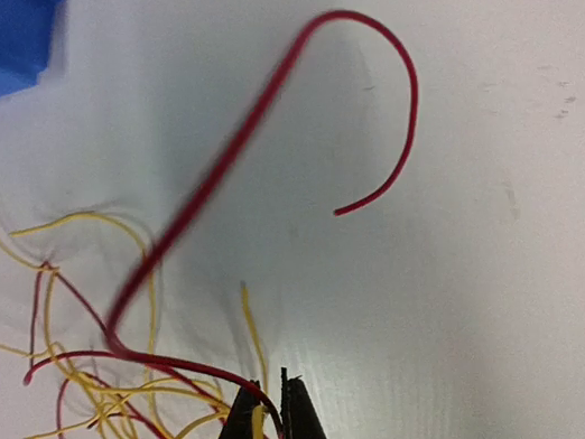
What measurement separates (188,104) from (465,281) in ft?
0.48

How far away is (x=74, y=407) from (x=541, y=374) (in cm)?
24.6

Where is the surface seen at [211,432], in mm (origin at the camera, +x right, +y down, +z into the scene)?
(-39, 105, 167)

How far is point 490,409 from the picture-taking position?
0.527 feet

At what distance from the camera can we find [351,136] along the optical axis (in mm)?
159

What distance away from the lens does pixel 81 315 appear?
168mm

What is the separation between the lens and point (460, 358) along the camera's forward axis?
16.1 cm

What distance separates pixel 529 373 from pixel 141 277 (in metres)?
0.20

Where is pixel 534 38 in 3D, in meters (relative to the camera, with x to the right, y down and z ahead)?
(0.123, -0.089, 0.153)

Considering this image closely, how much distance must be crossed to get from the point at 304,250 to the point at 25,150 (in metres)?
0.15

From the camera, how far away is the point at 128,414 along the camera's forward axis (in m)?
0.17

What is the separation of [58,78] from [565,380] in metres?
0.31

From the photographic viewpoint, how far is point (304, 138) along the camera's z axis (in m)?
0.16

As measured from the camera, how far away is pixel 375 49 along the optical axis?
6.18 inches

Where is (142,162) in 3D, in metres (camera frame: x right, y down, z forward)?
(-0.067, -0.025, 0.163)

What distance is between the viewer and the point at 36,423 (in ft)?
0.57

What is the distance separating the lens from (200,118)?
0.530 feet

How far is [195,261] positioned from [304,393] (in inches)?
3.67
